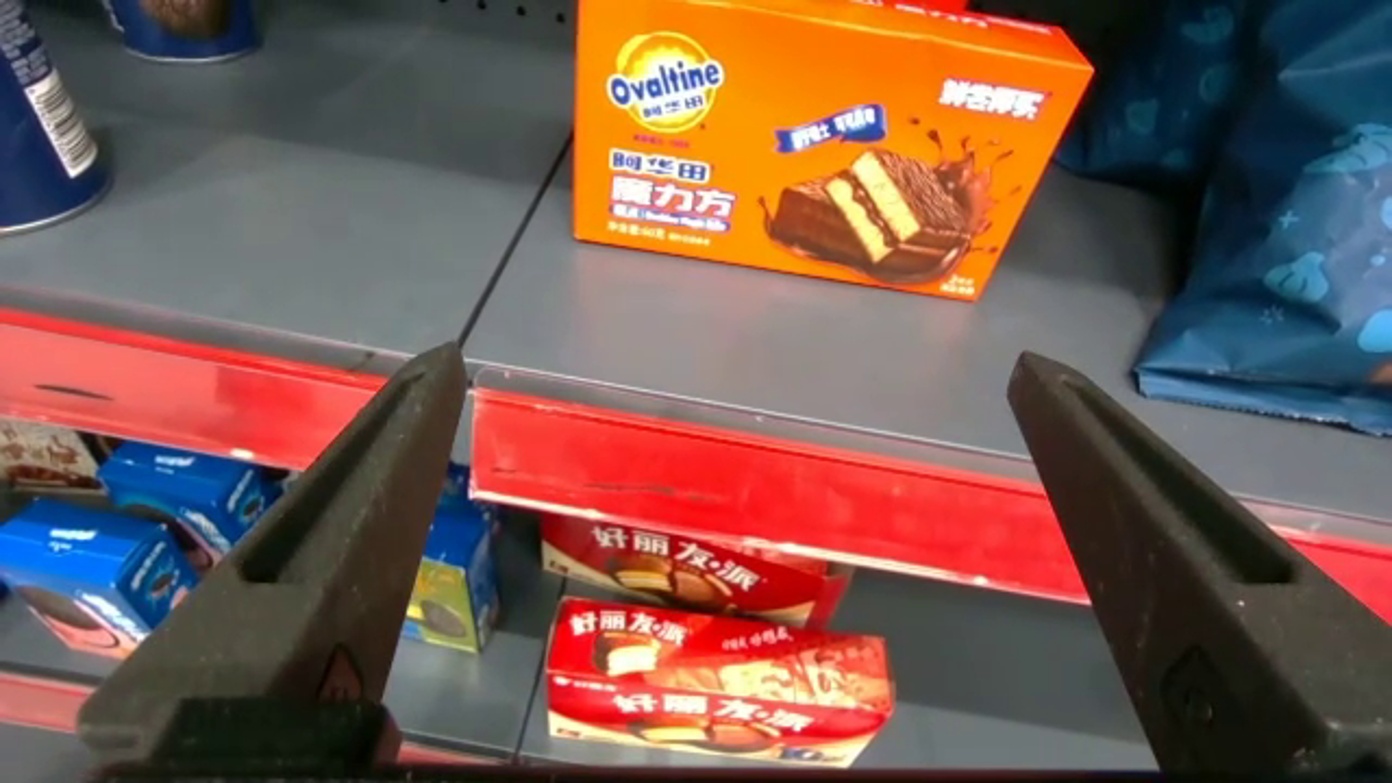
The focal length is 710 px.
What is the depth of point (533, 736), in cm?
57.7
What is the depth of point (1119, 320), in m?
0.320
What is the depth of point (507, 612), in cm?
63.8
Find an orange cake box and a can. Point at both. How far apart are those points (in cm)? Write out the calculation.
Orange cake box: at (818, 133), depth ≈ 26.7 cm
Can: at (55, 177), depth ≈ 26.7 cm
Offset across the image ≈ 28.9 cm
Depth offset = 26.7 - 26.7 = 0.0 cm
Total distance = sqrt(offset across the image^2 + depth offset^2) = sqrt(28.9^2 + 0.0^2) = 28.9 cm
